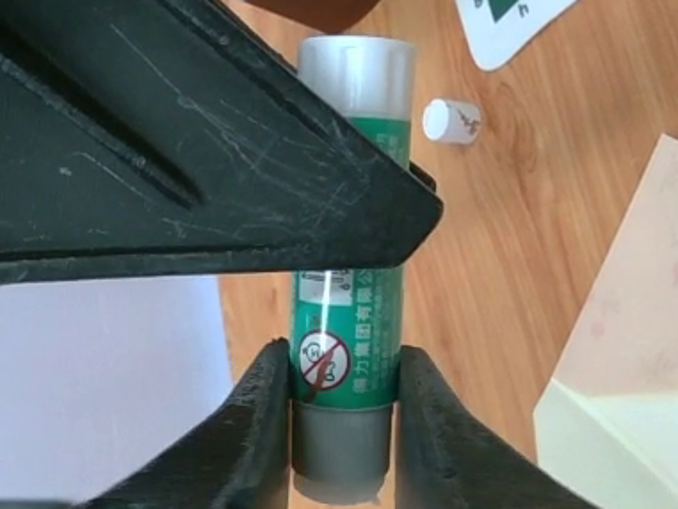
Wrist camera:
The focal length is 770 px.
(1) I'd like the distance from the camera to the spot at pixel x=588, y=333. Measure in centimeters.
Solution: Approximately 31.3 centimeters
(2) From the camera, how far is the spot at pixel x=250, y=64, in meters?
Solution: Approximately 0.110 meters
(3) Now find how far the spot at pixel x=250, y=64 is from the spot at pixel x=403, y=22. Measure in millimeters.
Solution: Approximately 333 millimeters
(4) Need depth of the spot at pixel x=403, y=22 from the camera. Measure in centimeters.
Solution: Approximately 42.3 centimeters
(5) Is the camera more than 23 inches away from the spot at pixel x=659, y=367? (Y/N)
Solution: N
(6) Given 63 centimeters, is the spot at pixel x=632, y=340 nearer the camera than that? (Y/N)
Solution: Y
